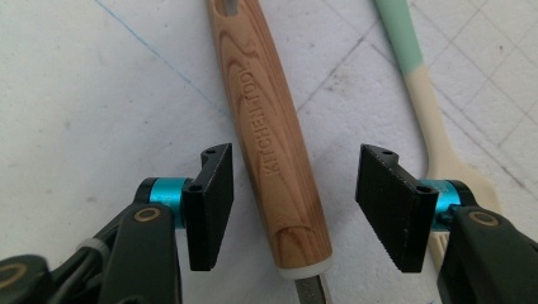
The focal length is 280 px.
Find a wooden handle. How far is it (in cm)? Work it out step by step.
Pixel: (268, 129)
Endpoints: (238, 139), (297, 122)
Apparent size = √((297 - 238)² + (139 - 122)²) = 61 px
Actual size ≈ 2.2 cm
Depth = focal length · actual size / apparent size = 280 · 2.2 / 61 = 10.1 cm
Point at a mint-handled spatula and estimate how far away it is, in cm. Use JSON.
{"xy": [447, 167], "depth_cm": 11.9}
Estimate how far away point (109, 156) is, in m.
0.109
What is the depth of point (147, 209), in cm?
6.6
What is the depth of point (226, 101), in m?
0.113
